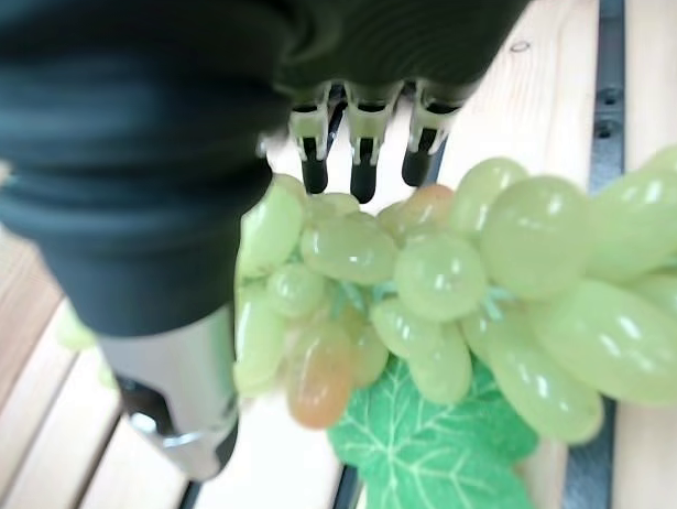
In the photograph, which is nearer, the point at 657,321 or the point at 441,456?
the point at 657,321

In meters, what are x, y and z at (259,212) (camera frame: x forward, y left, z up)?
(0.148, 0.034, 0.018)

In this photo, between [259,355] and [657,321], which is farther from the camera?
[259,355]

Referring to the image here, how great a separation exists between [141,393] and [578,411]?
11.4 centimetres

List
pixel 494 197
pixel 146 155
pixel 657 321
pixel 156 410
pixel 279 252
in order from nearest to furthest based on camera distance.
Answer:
pixel 146 155
pixel 156 410
pixel 657 321
pixel 494 197
pixel 279 252

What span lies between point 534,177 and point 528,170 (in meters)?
0.093

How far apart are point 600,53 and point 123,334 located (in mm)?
253

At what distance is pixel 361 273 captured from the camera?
0.430 feet

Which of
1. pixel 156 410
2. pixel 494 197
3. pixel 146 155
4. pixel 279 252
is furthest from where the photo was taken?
pixel 279 252

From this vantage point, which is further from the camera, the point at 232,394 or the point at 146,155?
the point at 232,394

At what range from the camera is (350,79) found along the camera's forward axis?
0.081m

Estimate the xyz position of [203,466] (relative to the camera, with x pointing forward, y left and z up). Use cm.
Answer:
(7.8, 3.2, -5.0)

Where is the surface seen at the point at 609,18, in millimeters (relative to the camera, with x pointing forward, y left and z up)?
(202, -148, 129)

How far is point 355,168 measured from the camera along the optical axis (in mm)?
171

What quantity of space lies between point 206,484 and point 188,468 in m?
0.110

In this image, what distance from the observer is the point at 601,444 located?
0.124m

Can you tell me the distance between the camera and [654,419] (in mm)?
121

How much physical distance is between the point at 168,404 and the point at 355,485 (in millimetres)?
115

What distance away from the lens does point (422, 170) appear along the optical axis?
16.3 cm

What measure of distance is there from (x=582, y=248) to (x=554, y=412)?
0.159ft

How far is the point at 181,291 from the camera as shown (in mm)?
56

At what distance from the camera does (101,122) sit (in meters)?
0.040

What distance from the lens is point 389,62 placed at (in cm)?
7.5
